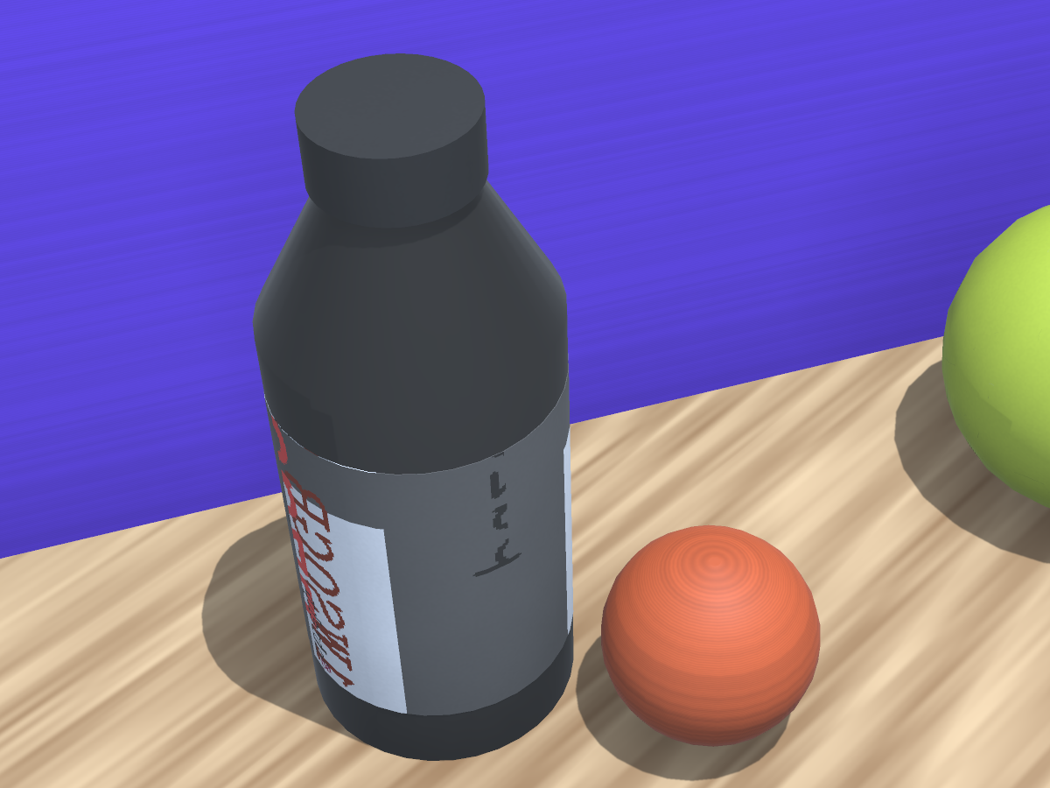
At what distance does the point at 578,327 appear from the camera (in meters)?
0.392

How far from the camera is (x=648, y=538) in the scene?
383 mm

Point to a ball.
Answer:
(710, 636)

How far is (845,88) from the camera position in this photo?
14.55 inches

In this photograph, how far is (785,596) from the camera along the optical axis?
0.321 meters

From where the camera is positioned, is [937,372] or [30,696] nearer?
[30,696]

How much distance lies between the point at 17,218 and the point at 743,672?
0.163 m

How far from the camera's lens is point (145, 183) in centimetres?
33.3

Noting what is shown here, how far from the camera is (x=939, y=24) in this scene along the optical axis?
1.199 feet

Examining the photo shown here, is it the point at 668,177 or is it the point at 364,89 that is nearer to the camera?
the point at 364,89

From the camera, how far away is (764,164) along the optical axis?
1.235 feet

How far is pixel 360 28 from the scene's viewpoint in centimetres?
32.5

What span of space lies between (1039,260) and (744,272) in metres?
0.070

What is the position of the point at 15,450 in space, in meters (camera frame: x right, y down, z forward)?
(-0.109, 0.012, 0.366)

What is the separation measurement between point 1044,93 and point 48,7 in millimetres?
219

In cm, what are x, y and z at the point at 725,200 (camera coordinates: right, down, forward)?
(4.5, -4.3, 38.0)

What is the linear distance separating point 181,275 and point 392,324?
9.2cm

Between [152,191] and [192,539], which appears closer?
[152,191]
